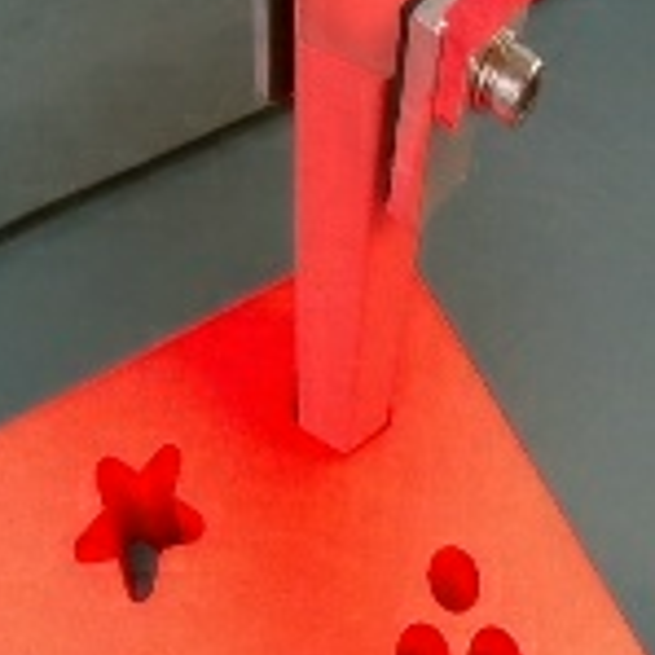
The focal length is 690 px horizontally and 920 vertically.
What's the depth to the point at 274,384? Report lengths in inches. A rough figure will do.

9 in

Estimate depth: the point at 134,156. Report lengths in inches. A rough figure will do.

13 in

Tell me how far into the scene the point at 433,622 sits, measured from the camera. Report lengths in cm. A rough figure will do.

20 cm

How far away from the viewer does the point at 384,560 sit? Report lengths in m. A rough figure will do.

0.20 m

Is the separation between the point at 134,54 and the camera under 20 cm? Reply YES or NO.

NO

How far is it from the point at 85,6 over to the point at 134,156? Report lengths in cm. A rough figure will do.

6 cm

